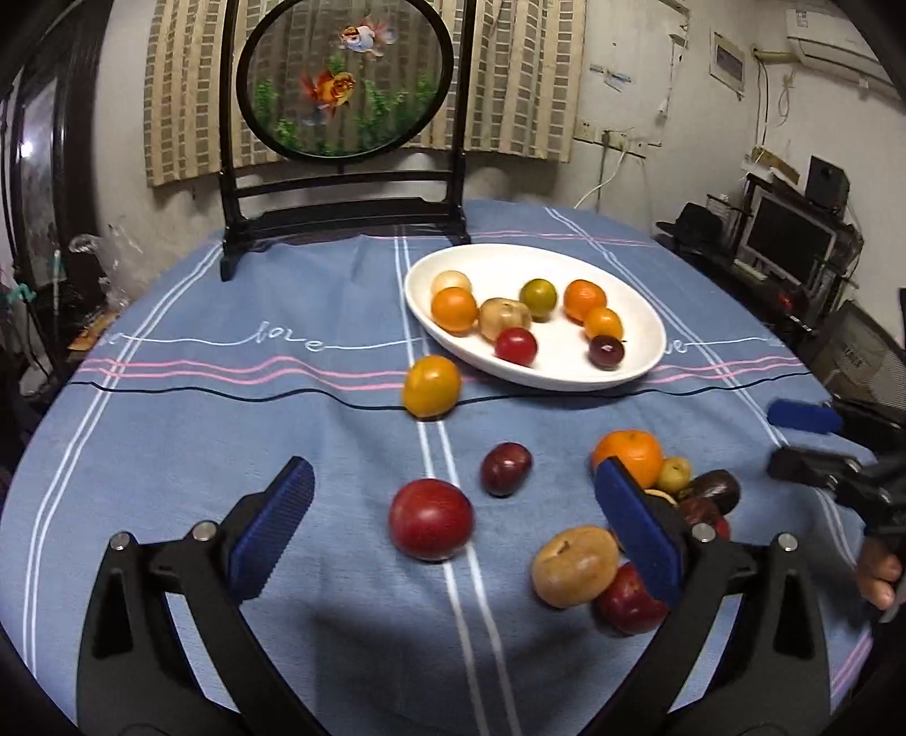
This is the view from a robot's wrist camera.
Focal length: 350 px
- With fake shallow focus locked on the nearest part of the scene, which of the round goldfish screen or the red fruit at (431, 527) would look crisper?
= the red fruit
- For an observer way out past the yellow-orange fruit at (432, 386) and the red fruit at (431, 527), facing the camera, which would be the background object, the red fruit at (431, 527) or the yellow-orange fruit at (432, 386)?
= the red fruit
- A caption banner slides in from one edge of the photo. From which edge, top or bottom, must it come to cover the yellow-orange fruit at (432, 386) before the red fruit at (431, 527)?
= top
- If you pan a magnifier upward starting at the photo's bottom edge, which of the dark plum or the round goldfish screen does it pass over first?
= the dark plum
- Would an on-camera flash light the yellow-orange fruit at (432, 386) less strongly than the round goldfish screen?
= no
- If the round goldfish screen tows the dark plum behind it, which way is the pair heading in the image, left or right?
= left
